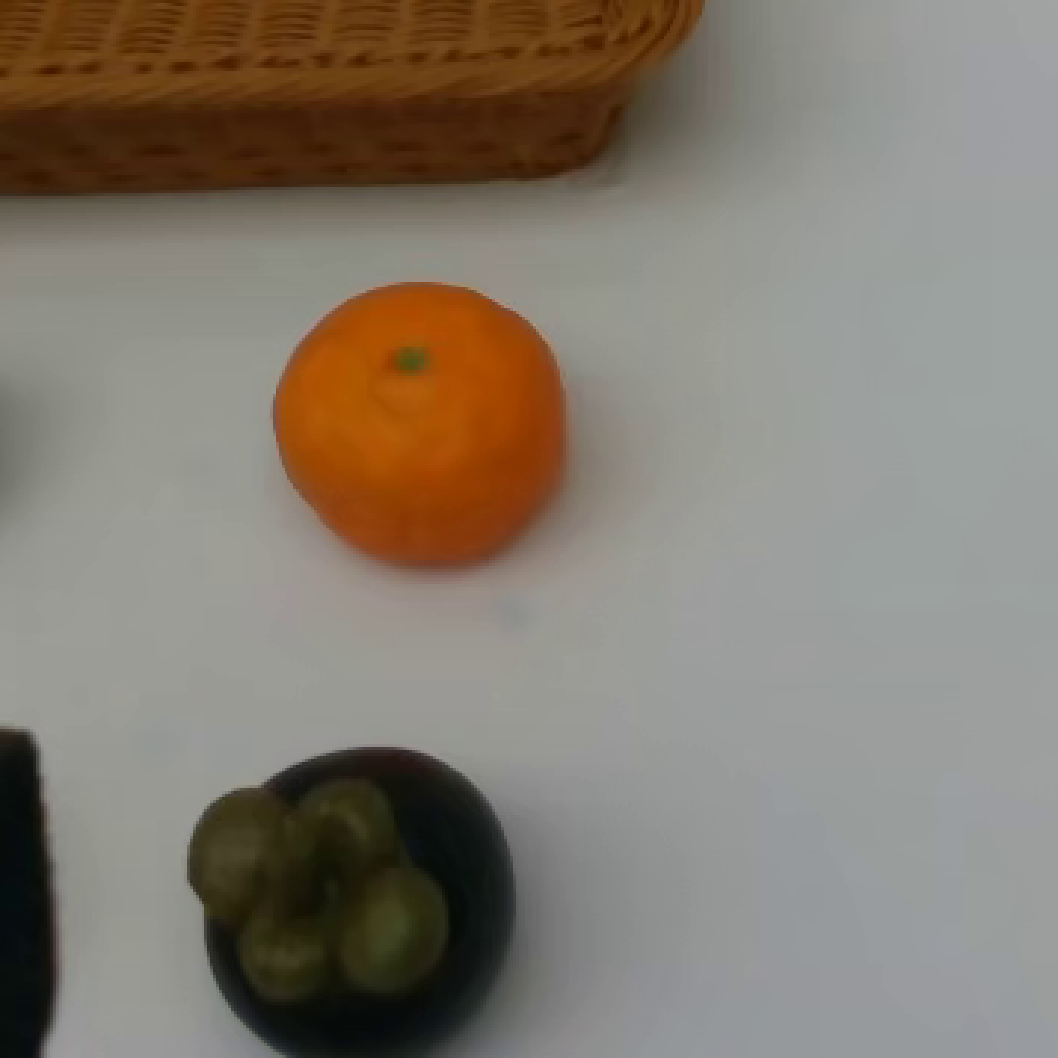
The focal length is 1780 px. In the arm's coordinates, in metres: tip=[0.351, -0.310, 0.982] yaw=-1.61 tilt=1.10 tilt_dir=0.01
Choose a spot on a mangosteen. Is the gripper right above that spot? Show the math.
Mangosteen: at (354, 896)
Spot straight below the gripper: below the picture
Offset right in the picture ≈ -0.069 m
Offset up in the picture ≈ 0.090 m
Picture right, in the arm's axes = (cos(yaw), sin(yaw)) = (cos(-1.61), sin(-1.61)) = (-0.039, -0.999)
Picture up, in the arm's axes = (-sin(yaw), cos(yaw)) = (0.999, -0.039)
Move = offset right · picture right + offset up · picture up = -0.069 · (-0.039, -0.999) + 0.090 · (0.999, -0.039) = (0.093, 0.065) m
Goal = tip + move = (0.351, -0.310) + (0.093, 0.065) = (0.444, -0.245) m
Distance to move = √(0.093² + 0.065²) = 0.113 m
Lined up (within 0.02 m)? 0.113 ≥ 0.02, so no
